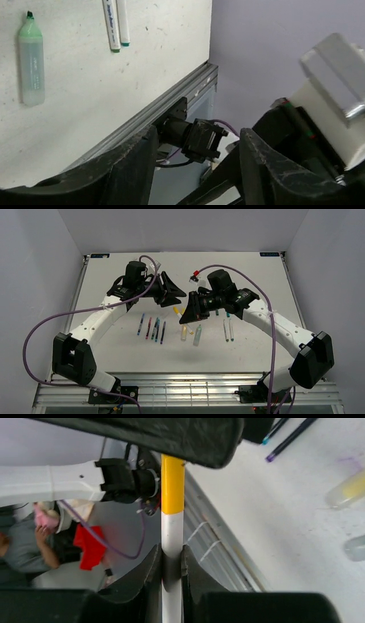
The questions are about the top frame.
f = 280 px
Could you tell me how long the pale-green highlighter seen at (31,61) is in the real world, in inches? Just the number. 4.1
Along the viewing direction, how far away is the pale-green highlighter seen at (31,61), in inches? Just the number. 11.6
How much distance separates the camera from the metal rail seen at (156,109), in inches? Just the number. 23.3
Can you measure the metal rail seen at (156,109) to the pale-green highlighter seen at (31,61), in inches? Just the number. 12.4
